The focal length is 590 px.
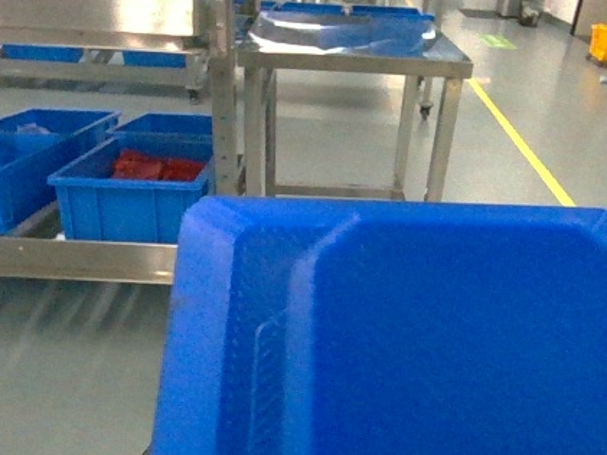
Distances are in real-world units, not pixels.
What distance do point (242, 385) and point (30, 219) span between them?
5.222 feet

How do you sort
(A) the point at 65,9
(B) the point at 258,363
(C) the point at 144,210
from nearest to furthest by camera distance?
(B) the point at 258,363
(A) the point at 65,9
(C) the point at 144,210

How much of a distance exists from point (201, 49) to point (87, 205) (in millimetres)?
458

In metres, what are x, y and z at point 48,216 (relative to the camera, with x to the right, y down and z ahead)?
(-0.670, -0.027, 1.550)

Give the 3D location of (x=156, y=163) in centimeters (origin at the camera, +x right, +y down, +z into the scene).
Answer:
(-42.7, -18.5, 172.2)

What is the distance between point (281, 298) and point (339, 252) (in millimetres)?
11

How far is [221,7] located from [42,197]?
75.2 cm

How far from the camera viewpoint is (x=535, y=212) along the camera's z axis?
67 millimetres

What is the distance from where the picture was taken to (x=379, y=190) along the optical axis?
2187 millimetres

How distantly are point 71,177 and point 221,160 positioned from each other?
0.38m

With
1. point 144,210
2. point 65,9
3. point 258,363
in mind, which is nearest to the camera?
point 258,363

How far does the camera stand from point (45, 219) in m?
1.53

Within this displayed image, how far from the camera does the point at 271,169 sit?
2.12 m

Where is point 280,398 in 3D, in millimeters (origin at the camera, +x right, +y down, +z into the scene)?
(-3, 19, 64)

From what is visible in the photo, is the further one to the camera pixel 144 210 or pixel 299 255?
pixel 144 210

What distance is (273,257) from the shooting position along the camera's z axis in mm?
75

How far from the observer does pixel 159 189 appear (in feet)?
4.45

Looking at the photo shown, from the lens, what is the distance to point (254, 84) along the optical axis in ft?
4.58

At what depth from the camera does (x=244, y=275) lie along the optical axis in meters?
0.07

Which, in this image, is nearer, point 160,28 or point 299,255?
point 299,255

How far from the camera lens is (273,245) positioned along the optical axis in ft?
0.25

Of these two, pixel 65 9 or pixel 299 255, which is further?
pixel 65 9

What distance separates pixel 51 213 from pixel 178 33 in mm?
683
